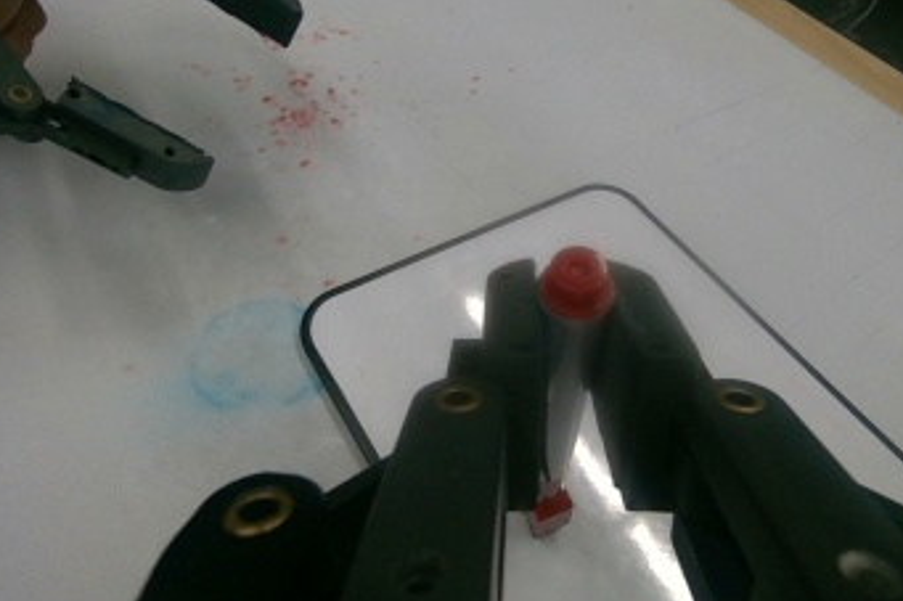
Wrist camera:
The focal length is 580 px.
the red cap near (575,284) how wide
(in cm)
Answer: 1.1 centimetres
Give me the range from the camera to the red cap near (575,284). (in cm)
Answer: 9.0 centimetres
